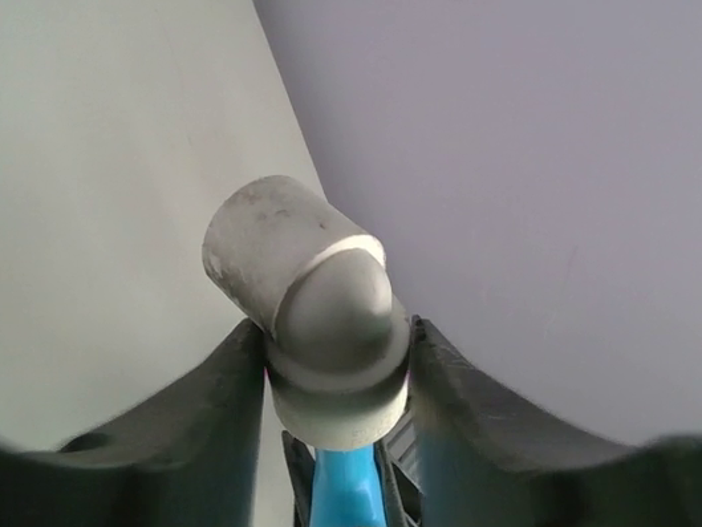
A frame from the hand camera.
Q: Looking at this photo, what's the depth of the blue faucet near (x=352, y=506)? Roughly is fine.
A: Roughly 8 in.
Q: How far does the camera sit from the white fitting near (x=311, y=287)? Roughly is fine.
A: Roughly 5 in from the viewpoint.
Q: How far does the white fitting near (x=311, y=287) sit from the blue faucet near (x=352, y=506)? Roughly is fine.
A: Best guess: 4 in.
